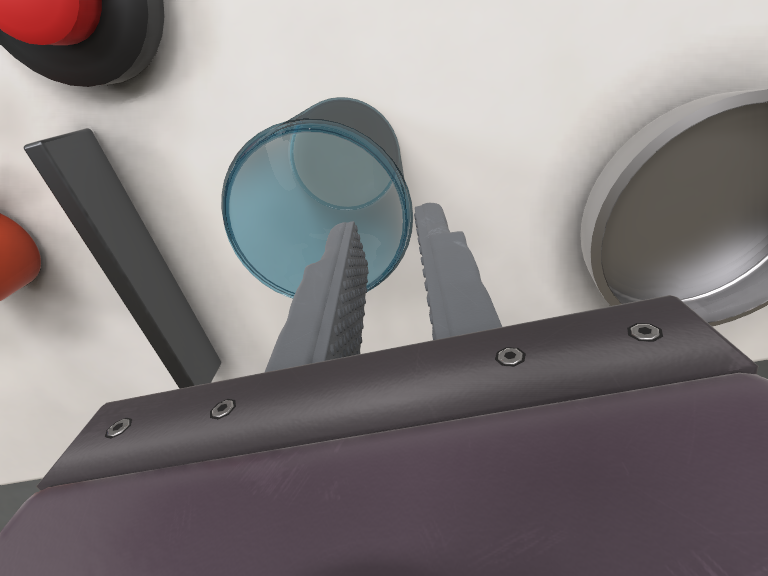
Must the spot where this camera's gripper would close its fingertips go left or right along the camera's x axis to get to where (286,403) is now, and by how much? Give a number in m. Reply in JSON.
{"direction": "left", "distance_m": 0.019}

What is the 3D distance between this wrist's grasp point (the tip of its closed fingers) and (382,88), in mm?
175

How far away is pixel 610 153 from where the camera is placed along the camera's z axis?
0.328 m

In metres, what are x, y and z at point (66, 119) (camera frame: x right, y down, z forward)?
(-0.244, -0.129, 0.322)

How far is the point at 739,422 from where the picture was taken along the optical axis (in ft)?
0.158

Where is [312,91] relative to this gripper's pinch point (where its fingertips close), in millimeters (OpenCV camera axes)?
(-56, -123, 125)

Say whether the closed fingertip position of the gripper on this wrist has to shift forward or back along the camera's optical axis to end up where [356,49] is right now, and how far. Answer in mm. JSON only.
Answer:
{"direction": "forward", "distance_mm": 111}

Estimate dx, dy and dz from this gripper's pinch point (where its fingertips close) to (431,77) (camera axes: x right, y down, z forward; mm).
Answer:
(32, -131, 119)

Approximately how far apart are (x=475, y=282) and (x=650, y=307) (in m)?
0.046

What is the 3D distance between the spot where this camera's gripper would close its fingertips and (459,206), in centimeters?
18.3

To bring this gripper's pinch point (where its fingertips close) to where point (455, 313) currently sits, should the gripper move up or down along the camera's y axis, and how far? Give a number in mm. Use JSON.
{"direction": "down", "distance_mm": 28}

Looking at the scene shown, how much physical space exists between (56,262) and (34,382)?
0.167 metres

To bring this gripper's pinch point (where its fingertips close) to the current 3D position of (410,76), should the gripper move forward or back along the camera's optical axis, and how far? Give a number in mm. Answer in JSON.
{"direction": "forward", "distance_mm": 119}

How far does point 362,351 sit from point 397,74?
0.835ft

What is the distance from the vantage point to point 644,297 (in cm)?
38.7

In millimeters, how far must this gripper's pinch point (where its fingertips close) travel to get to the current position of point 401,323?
234

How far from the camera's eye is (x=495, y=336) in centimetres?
7.3

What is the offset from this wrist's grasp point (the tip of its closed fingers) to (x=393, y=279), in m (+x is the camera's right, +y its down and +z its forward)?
(0.006, 0.014, 0.202)

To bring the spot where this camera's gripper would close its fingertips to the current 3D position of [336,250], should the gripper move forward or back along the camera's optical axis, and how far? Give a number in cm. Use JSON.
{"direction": "back", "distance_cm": 3.0}

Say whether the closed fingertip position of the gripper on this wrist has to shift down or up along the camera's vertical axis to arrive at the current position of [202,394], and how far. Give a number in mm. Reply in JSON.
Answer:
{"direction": "down", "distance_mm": 42}
